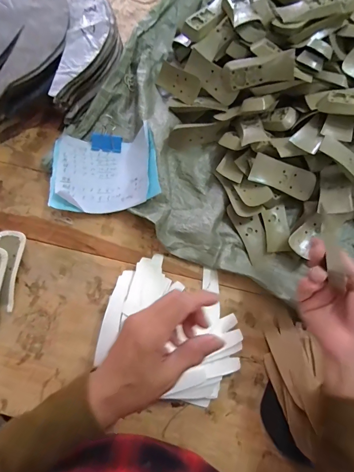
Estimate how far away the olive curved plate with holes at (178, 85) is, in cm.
50.8
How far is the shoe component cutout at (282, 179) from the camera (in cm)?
44.6
